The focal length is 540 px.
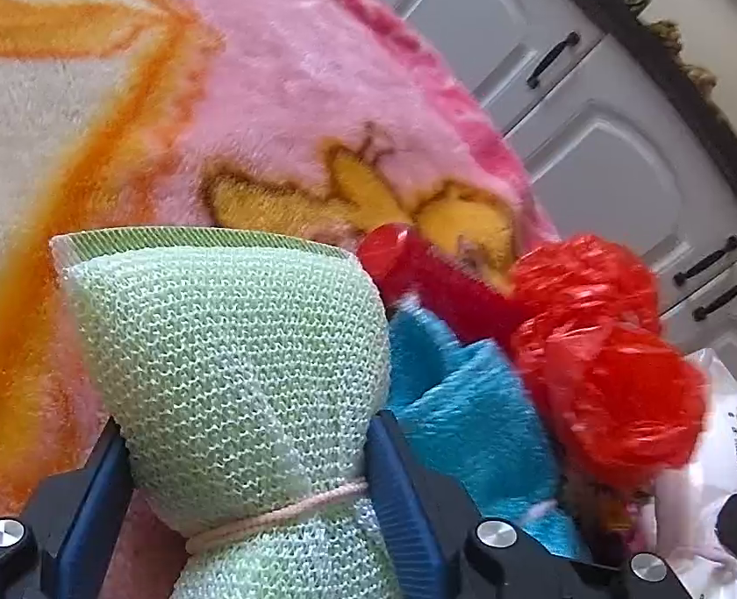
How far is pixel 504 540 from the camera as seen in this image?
0.261ft

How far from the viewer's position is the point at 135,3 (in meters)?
0.225

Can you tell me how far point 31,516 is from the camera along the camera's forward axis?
7.1 centimetres

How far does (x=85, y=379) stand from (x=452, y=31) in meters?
0.952

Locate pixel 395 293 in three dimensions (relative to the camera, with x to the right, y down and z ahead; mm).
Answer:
(9, -2, 184)

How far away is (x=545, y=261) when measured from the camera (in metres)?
0.205

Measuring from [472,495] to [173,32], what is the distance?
238 millimetres

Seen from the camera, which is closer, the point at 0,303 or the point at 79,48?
the point at 0,303

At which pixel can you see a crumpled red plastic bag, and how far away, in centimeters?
[604, 351], 15.0 centimeters

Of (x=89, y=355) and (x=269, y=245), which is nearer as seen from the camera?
(x=89, y=355)

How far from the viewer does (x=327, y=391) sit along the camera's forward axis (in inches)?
4.60

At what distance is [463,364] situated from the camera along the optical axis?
165 mm

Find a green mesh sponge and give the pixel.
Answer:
(227, 342)

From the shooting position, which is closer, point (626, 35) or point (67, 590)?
point (67, 590)

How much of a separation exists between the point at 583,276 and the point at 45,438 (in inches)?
7.02

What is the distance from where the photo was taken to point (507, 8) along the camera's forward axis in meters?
0.816

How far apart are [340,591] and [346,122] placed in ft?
0.767

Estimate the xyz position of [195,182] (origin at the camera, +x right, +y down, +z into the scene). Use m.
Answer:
(-0.061, -0.042, 0.184)

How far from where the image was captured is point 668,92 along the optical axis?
2.243ft
